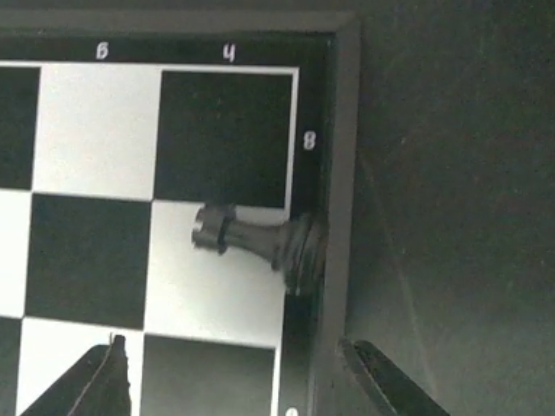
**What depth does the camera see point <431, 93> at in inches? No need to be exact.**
about 6 inches

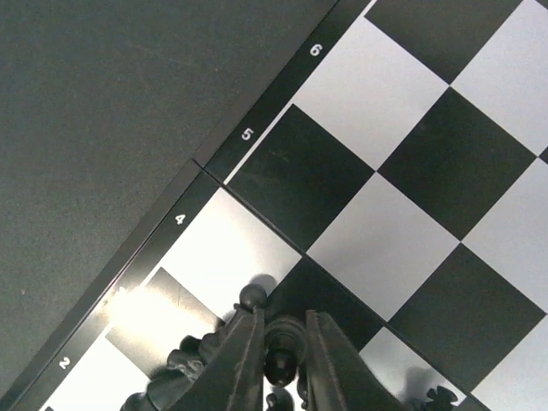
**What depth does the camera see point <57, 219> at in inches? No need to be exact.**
about 5 inches

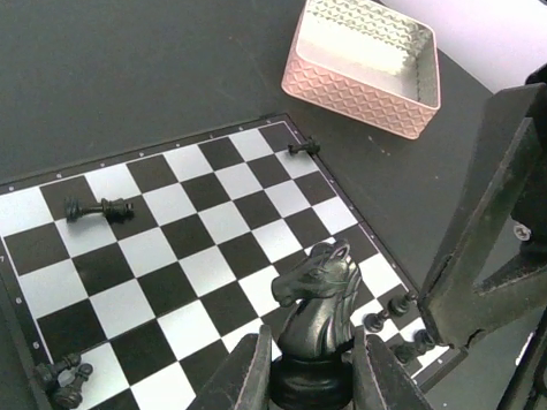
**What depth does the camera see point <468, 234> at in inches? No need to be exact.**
about 4 inches

